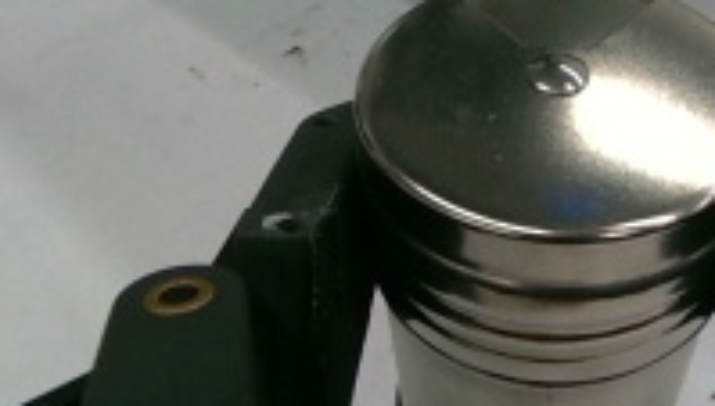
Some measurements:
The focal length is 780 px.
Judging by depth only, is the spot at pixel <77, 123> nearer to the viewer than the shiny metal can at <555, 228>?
No
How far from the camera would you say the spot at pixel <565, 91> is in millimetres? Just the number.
65
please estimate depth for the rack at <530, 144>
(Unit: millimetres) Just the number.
Can't see any rack
